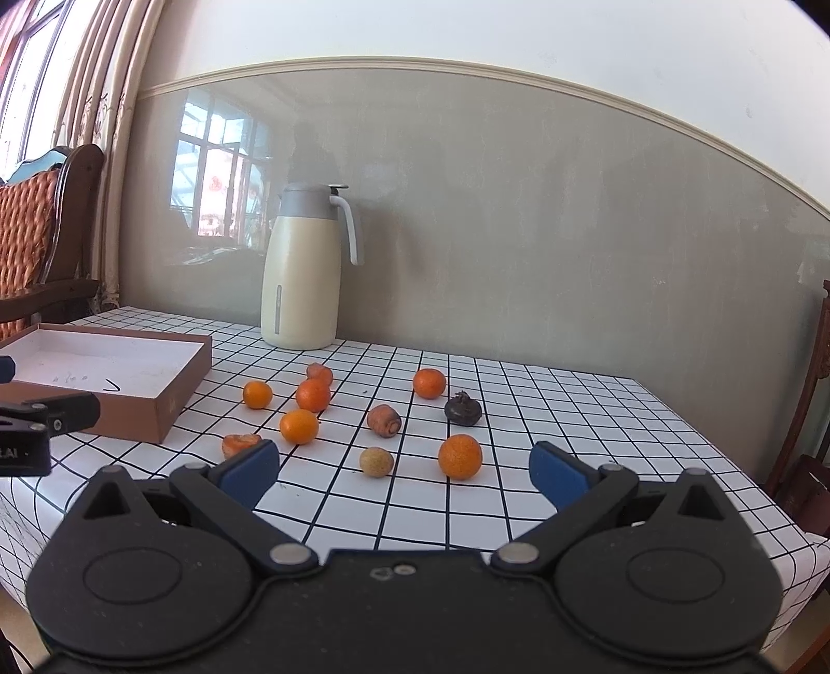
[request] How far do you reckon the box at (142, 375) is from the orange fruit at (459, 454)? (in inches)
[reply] about 16.4 in
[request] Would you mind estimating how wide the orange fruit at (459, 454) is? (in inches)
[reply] about 1.5 in
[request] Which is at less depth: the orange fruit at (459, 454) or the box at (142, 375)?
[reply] the orange fruit
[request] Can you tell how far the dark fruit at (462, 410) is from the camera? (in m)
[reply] about 0.438 m
